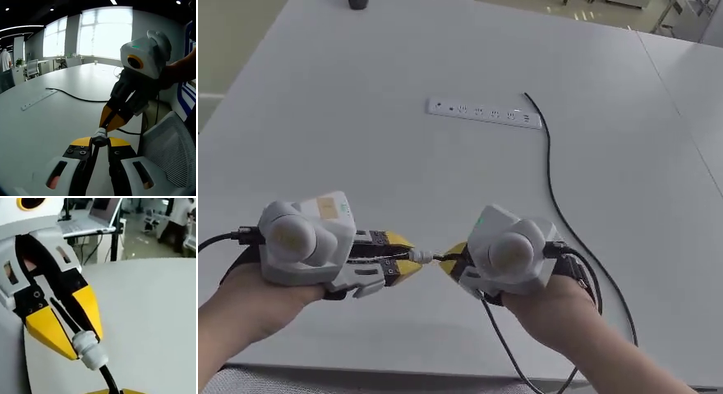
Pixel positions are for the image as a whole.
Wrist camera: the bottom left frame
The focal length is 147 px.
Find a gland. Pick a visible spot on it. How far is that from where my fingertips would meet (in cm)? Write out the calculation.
Where the fingertips would meet: pixel (115, 385), depth ≈ 12.5 cm
Gland: pixel (89, 349), depth ≈ 11.2 cm
Forward = object depth - fingertip depth = 11.2 - 12.5 = -1.3 cm
Right of the fingertips ≈ -2.0 cm
Down from the fingertips ≈ -3.8 cm
Total distance = √(forward² + right² + down²) = √((-1.3)² + (-2.0)² + (-3.8)²) = 4.5 cm
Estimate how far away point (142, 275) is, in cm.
52.8
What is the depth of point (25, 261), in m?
0.124
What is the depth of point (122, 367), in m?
0.272
